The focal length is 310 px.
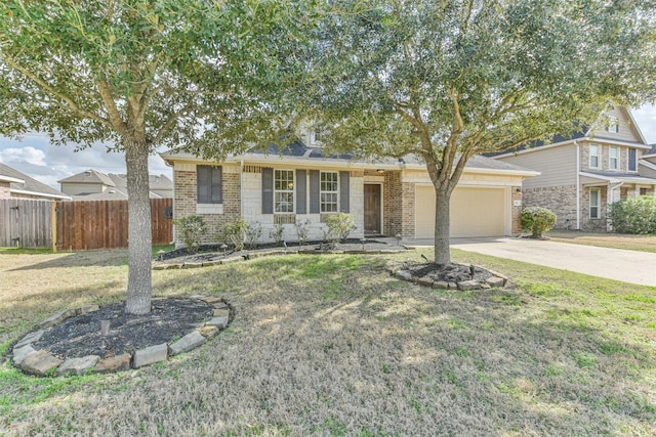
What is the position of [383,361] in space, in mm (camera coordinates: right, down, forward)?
(528, 1357, 2945)

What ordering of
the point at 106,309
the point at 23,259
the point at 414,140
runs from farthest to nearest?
the point at 23,259
the point at 414,140
the point at 106,309

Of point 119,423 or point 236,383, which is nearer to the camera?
point 119,423

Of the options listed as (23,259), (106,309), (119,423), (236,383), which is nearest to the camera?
(119,423)

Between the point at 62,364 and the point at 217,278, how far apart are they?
131 inches

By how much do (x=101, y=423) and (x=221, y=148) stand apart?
14.5ft

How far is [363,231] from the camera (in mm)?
11719

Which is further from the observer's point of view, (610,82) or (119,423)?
(610,82)

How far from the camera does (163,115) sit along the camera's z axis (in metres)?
5.01

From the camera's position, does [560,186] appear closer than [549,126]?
No

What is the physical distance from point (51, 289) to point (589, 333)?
8.07 meters

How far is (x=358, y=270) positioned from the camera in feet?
22.3

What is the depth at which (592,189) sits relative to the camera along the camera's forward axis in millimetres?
16469

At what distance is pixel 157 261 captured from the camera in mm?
7648

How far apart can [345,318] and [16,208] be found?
12992 mm

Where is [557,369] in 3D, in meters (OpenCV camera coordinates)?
(2.07, 1.37, 2.81)

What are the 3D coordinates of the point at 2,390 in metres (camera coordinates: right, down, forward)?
(-2.60, 1.38, 2.49)

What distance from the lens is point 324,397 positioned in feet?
7.89

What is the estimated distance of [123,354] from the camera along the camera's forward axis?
296cm

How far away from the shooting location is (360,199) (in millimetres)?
11484

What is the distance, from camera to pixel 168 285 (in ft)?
18.5

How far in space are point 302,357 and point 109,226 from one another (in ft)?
34.5

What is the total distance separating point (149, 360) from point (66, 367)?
2.14 ft
